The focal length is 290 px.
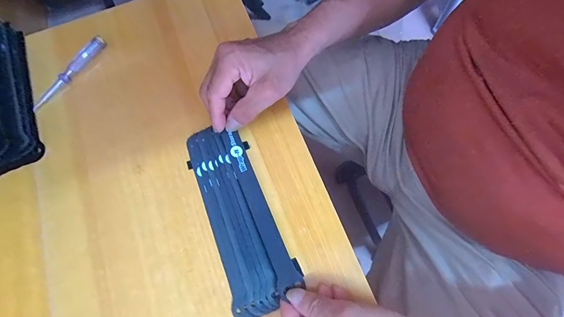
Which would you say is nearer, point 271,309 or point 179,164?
point 271,309

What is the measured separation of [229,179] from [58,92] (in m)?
0.251

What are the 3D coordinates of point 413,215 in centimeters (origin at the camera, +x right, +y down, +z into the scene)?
(17.7, 7.6, 39.0)

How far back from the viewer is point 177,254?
29.6 centimetres

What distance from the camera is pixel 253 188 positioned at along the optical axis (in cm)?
30.8

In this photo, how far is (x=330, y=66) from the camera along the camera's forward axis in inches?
15.87

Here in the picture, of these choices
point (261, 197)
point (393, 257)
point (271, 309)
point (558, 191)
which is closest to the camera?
point (558, 191)

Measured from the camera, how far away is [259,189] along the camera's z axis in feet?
1.011

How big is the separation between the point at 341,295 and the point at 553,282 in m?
0.250

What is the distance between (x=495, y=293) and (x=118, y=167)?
0.432 metres

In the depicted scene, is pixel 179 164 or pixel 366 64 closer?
pixel 179 164

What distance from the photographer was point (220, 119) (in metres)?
0.304

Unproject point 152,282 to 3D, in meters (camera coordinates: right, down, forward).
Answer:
(-0.129, 0.124, 0.289)

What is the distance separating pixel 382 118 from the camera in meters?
0.420

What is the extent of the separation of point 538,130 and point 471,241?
6.49 inches

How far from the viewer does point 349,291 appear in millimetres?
271

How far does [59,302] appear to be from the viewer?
28.4 centimetres

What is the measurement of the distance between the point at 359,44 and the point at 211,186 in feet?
0.955

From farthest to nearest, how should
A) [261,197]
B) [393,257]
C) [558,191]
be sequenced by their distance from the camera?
[393,257], [261,197], [558,191]

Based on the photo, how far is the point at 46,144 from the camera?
337mm

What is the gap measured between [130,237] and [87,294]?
64 mm

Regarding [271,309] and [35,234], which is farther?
[35,234]

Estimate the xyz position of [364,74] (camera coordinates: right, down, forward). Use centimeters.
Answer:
(11.6, -11.8, 40.7)
